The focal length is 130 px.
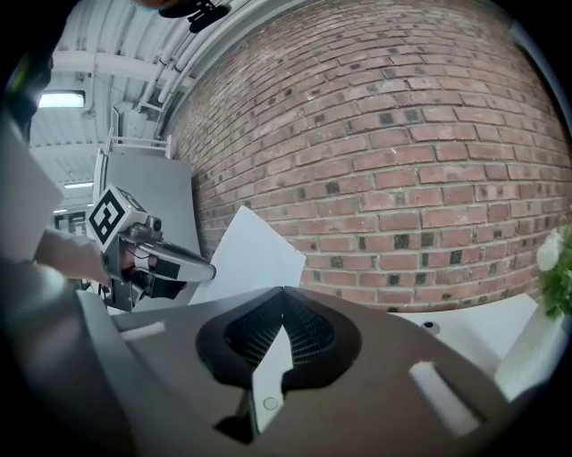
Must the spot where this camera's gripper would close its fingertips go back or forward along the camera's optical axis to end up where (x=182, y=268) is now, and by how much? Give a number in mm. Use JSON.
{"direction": "forward", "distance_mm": 33}

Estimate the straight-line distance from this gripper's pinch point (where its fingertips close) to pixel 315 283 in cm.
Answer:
39.6

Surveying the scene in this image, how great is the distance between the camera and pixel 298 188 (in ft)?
1.443

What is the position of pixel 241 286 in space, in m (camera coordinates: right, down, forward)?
(-0.064, 0.089, 0.179)

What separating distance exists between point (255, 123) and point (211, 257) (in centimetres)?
81.2

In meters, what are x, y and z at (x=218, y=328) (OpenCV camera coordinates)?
(-0.029, 0.046, 0.046)

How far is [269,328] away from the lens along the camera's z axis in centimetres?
8.5

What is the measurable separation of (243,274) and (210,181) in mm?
722

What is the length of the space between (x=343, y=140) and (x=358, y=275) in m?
0.410

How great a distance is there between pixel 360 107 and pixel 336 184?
0.255 m

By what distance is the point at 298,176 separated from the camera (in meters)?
0.435

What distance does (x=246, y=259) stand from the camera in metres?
0.196

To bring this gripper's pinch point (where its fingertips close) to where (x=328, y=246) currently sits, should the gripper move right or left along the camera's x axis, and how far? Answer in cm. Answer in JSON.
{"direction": "right", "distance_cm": 14.0}

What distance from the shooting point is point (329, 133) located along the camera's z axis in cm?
36.1

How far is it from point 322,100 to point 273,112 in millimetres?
197

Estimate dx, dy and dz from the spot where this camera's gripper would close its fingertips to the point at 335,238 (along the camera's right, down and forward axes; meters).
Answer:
(0.158, -0.008, 0.294)

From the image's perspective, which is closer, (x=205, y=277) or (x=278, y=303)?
(x=278, y=303)

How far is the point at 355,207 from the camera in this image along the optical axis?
360 millimetres

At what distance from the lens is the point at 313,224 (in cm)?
43.1

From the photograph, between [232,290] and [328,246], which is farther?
[328,246]

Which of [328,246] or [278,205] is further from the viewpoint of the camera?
[278,205]

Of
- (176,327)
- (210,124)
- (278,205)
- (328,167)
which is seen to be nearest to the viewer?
(176,327)

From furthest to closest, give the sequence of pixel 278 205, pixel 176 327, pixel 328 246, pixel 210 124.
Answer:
pixel 210 124
pixel 278 205
pixel 328 246
pixel 176 327

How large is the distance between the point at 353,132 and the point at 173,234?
3.056 feet

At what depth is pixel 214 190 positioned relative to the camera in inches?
27.26

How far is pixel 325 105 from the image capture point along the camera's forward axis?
348 mm

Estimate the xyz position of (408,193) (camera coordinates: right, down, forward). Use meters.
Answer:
(0.322, -0.081, 0.279)
